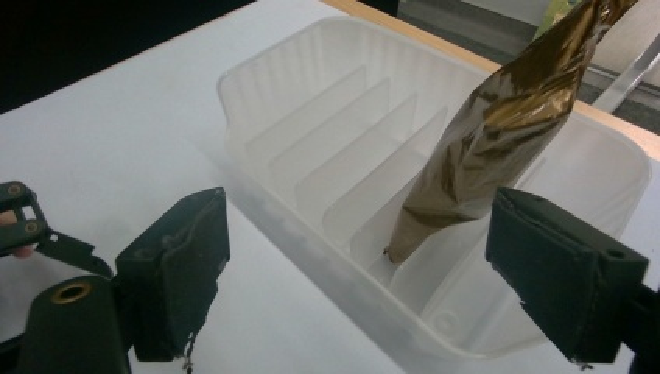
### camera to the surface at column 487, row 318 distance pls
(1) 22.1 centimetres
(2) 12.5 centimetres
1

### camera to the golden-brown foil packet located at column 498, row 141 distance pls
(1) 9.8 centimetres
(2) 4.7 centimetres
1

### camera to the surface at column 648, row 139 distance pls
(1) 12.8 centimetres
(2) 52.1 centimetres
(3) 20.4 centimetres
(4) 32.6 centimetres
4

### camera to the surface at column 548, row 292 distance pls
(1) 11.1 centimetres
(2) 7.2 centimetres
2

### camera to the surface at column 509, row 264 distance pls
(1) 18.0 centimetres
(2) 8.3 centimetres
2

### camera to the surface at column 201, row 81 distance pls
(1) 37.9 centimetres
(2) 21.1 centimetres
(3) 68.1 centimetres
1

